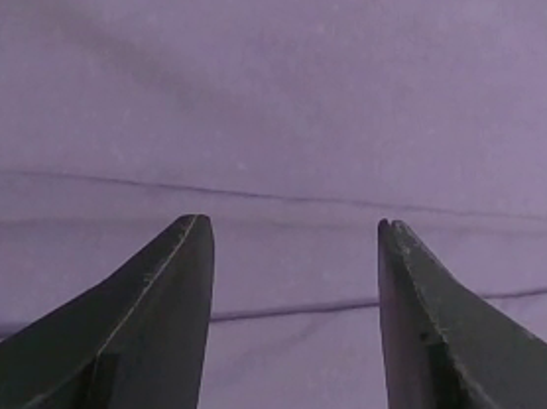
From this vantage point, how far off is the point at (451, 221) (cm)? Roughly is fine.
Around 29 cm.
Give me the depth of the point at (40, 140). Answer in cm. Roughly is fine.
Around 24 cm.
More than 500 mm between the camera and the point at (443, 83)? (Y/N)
N.
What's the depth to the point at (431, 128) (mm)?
Around 280 mm.
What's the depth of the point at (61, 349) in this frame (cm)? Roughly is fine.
Around 9 cm.
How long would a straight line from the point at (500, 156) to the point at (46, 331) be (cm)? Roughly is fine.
Around 23 cm.
